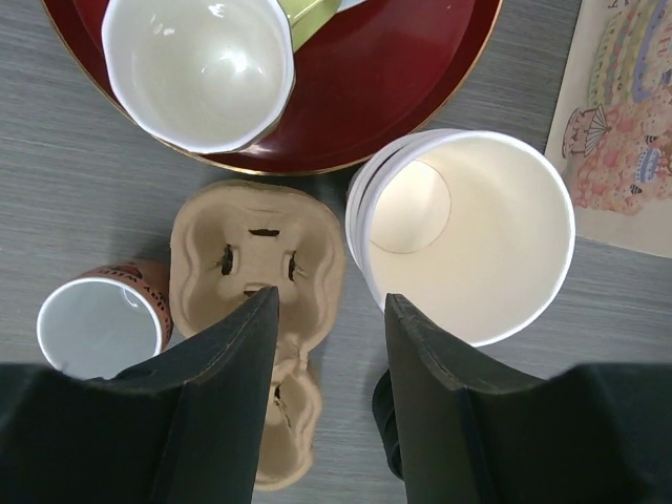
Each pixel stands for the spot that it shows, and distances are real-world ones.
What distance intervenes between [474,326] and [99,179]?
0.272 metres

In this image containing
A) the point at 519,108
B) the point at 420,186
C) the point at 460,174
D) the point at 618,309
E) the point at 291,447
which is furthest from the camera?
the point at 618,309

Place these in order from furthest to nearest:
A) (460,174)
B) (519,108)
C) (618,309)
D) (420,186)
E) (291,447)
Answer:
(618,309)
(519,108)
(291,447)
(420,186)
(460,174)

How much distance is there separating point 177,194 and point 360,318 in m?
0.173

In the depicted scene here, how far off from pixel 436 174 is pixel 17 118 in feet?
0.942

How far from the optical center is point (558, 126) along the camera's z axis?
316 millimetres

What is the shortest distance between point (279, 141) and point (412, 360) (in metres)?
0.239

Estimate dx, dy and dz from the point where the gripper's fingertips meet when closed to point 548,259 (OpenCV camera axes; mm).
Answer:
(96, -14, 31)

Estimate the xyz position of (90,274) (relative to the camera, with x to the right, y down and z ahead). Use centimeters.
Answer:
(-13.8, 1.3, 22.8)

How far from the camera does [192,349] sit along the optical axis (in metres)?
0.088

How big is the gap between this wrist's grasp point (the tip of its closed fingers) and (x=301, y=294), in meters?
0.138

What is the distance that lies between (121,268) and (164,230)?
2.68 inches

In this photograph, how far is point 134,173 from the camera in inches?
11.68

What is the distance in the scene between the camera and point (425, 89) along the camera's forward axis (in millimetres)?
301

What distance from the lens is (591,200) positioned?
0.891 feet

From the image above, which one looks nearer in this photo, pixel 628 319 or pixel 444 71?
pixel 444 71

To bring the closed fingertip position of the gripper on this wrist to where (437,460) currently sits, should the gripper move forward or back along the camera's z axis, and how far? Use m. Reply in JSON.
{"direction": "back", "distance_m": 0.077}

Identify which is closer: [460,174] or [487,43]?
[460,174]

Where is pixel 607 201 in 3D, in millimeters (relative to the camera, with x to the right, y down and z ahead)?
(171, -32, 259)

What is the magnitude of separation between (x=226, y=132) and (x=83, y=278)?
118mm

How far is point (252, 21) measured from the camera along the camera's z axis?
0.182 m

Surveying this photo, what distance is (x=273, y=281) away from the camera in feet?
0.969

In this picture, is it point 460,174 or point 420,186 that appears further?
point 420,186

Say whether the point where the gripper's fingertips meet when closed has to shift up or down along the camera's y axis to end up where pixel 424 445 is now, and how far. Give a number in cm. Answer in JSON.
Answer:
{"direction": "down", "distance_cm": 2.0}

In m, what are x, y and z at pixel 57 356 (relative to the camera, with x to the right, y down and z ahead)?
(-0.161, 0.060, 0.234)

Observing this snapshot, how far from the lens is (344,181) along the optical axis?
0.315 meters

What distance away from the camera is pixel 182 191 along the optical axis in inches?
11.93
